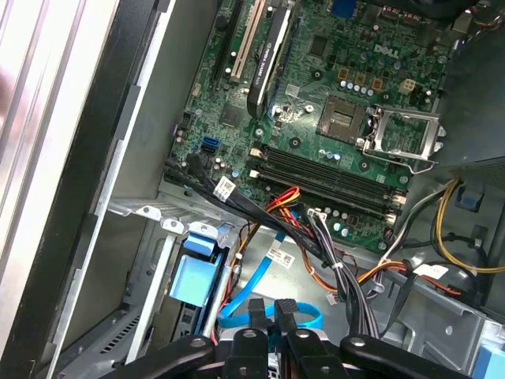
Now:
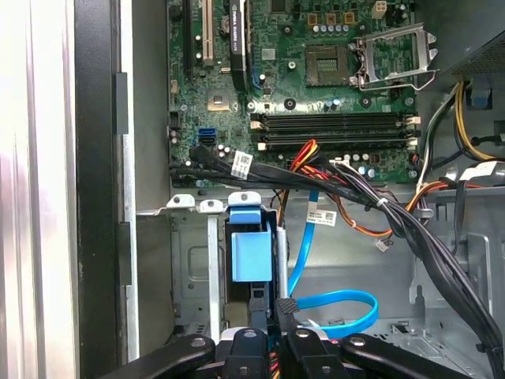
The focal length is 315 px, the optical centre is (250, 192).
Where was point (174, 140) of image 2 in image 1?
[179, 139]
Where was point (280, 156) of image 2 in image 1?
[268, 188]
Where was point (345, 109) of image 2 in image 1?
[343, 165]
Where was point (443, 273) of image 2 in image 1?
hidden
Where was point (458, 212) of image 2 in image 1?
[399, 301]
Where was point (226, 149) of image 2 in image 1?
[222, 164]
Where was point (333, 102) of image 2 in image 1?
[334, 155]
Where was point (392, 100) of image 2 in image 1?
[388, 173]
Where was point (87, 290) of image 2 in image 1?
[41, 261]
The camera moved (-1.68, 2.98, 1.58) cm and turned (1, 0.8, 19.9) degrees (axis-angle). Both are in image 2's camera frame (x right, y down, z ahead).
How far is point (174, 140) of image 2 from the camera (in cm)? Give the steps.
In image 1: (179, 139)
Lens distortion: small
Corrected for the turn = (179, 139) rotated by (-1, -0.8, -19.9) degrees = (162, 172)
Parallax in y = 172 − 140 = 32 px
Pixels from centre = 172 − 192 = -20 px
Depth = (focal length × move down − pixels from centre × move ahead) ÷ parallax = (315 × 2.98 − (-20) × 1.58) ÷ 32 = (938.7 − (-31.6)) ÷ 32 = 970.3 ÷ 32 = 30.3 cm
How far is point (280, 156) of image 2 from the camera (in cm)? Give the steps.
In image 1: (268, 188)
Lens distortion: small
Corrected for the turn = (268, 188) rotated by (-1, -0.8, -19.9) degrees = (262, 188)
Parallax in y = 188 − 156 = 32 px
Pixels from centre = 188 − 192 = -4 px
Depth = (focal length × move down − pixels from centre × move ahead) ÷ parallax = (315 × 2.98 − (-4) × 1.58) ÷ 32 = (938.7 − (-6.32)) ÷ 32 = 945.02 ÷ 32 = 29.5 cm
